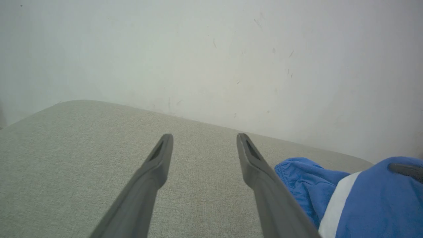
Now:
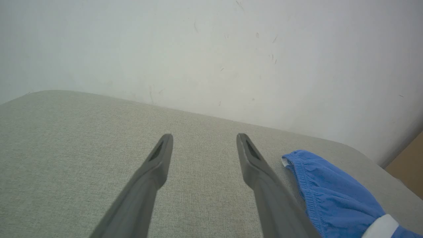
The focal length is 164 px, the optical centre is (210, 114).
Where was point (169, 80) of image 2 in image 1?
[187, 92]
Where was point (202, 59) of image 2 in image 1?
[219, 72]
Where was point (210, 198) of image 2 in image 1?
[231, 209]
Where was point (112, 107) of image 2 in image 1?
[136, 118]
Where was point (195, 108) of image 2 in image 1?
[210, 119]
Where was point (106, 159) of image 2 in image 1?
[134, 167]
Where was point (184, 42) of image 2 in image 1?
[203, 57]
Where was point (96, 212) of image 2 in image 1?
hidden
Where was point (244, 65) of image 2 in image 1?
[259, 78]
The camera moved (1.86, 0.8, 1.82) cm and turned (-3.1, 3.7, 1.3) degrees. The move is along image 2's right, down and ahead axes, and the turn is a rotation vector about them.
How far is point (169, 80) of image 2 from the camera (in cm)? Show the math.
In image 1: (187, 92)
Lens distortion: small
Without the rotation = (187, 92) rotated by (3.1, -3.7, -1.3) degrees = (175, 83)
Disparity in x = 175 - 169 = 6 px, too small to triangulate
Depth ≈ 59.0 cm
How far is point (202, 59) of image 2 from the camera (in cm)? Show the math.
In image 1: (219, 72)
Lens distortion: small
Without the rotation = (219, 72) rotated by (3.1, -3.7, -1.3) degrees = (207, 62)
Disparity in x = 207 - 202 = 5 px, too small to triangulate
Depth ≈ 55.9 cm
